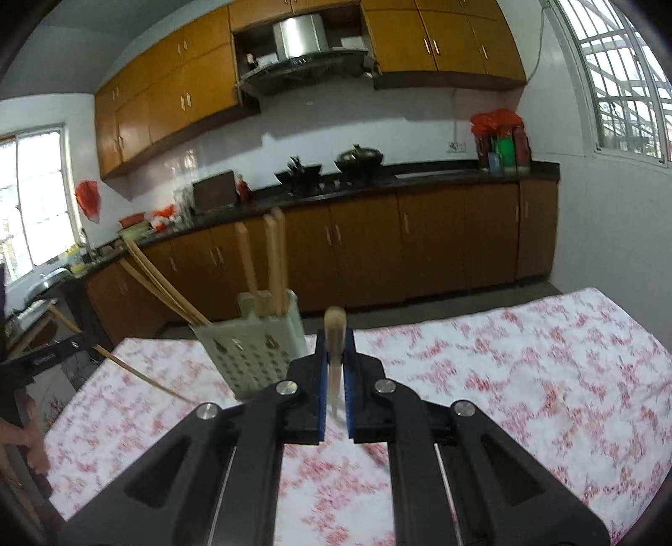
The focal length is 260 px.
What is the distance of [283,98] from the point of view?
1.623 metres

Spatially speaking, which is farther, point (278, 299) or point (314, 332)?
point (314, 332)

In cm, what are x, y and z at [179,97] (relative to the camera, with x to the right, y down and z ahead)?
(-112.1, -127.8, 128.9)

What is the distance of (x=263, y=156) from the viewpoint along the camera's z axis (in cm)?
181.6

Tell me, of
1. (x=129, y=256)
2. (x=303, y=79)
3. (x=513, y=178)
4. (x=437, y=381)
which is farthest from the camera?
(x=129, y=256)

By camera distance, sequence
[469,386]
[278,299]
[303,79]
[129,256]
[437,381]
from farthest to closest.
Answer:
[129,256] > [303,79] > [437,381] > [469,386] > [278,299]

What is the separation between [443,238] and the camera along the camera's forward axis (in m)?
1.399

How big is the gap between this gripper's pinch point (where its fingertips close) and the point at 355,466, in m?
0.199

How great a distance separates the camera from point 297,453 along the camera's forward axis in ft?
0.813

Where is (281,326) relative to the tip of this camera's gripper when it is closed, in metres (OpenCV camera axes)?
(-0.059, 0.021, 0.147)

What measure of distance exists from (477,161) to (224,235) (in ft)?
6.331

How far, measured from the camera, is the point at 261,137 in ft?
5.772

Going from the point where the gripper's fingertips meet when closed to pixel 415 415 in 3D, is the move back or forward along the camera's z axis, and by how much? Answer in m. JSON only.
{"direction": "back", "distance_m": 0.065}

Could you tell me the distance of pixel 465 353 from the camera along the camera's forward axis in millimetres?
351

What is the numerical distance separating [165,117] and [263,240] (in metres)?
1.290

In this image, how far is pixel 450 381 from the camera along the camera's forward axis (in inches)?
12.22

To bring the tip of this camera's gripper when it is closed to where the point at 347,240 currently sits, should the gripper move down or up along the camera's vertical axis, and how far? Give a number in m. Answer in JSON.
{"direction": "up", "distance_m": 0.226}

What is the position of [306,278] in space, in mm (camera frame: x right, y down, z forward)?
(-166, 29, 1566)

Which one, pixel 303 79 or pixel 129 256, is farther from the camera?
pixel 129 256

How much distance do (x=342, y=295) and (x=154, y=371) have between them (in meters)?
1.262

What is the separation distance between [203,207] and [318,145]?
3.533 ft

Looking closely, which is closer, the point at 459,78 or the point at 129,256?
the point at 459,78

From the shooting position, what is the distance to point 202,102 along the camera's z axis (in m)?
1.315

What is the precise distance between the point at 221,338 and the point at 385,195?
1236mm

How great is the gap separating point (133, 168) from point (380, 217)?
2.363 meters

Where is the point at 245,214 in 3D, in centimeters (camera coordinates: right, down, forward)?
(-51.8, -34.7, 142.8)

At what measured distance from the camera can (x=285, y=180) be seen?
154.1 cm
